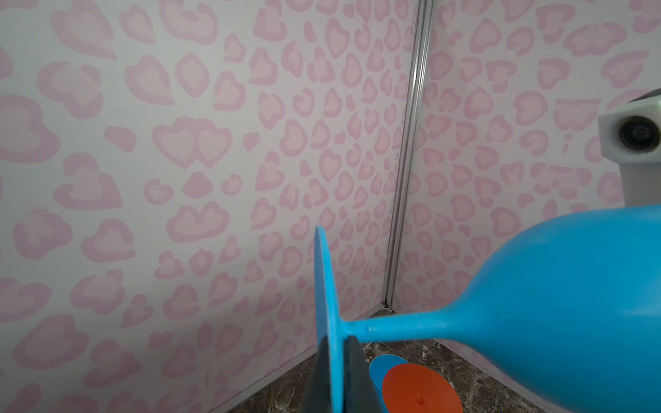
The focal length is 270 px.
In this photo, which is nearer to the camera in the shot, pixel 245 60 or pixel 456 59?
pixel 245 60

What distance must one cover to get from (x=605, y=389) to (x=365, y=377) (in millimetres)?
78

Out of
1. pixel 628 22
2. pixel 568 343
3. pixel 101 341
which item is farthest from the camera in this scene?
pixel 628 22

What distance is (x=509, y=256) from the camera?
11.3cm

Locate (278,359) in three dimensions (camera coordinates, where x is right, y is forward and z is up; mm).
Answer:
(-127, 686, -348)

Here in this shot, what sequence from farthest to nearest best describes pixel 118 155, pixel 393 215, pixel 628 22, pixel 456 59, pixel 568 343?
pixel 393 215 → pixel 456 59 → pixel 628 22 → pixel 118 155 → pixel 568 343

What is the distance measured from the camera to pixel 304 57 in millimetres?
552

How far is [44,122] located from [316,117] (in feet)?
1.389

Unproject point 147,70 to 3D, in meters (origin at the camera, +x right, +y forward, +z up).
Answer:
(-0.261, 0.390, 0.183)

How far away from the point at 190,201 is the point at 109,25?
24.6 cm

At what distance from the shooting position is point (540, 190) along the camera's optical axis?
629mm

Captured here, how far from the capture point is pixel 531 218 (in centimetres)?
64.9

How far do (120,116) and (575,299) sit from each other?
0.496 metres

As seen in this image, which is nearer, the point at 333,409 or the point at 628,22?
the point at 333,409

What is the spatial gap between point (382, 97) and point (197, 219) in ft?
1.776

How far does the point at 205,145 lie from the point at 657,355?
512mm

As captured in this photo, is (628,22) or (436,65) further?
(436,65)

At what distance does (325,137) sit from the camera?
2.080 feet

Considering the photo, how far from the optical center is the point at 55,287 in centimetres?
37.7

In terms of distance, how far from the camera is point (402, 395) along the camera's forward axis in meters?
0.270

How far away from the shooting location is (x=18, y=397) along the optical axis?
37.6 centimetres

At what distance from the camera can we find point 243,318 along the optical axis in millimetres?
591

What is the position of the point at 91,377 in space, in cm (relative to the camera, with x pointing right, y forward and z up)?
(-35.9, 42.8, -24.0)
